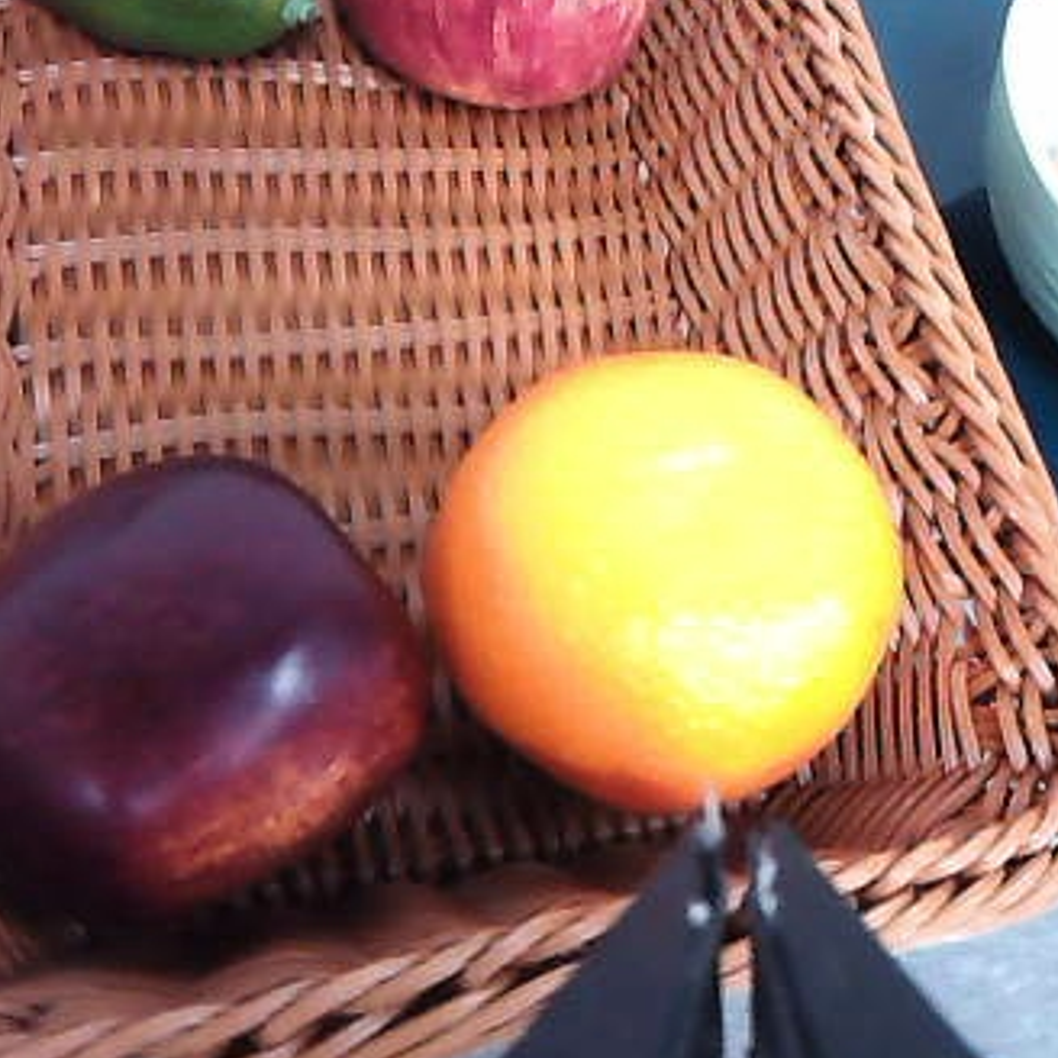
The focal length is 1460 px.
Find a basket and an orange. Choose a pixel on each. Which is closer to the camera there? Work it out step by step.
Basket: pixel (24, 262), depth ≈ 27.8 cm
Orange: pixel (662, 562), depth ≈ 21.7 cm
Compare the depths: 21.7 < 27.8
Closer to the camera: orange
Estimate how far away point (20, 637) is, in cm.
19.1
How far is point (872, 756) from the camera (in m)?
0.26
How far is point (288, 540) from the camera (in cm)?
20.5
